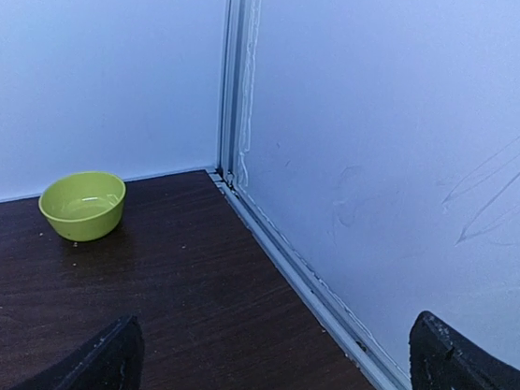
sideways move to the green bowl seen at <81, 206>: 25.4 centimetres to the left
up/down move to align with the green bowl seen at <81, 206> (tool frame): 11.0 centimetres down
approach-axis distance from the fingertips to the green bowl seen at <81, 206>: 25.5 centimetres
